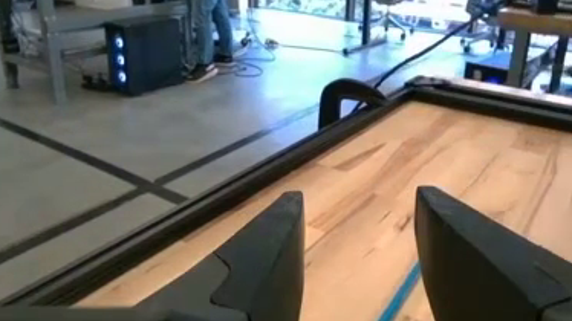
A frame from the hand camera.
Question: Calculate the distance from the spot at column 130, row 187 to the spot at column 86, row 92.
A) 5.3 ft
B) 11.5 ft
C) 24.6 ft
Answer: A

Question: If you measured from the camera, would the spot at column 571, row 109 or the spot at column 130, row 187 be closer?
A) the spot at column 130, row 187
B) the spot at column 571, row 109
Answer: B

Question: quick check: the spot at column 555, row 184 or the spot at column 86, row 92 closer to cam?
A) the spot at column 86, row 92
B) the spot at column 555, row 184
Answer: B

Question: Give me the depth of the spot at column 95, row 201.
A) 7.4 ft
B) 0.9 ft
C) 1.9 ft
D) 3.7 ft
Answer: A

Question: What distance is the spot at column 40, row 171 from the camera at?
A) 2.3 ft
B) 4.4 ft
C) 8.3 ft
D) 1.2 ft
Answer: C

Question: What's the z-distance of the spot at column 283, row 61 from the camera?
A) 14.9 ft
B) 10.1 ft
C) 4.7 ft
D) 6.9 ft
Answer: A

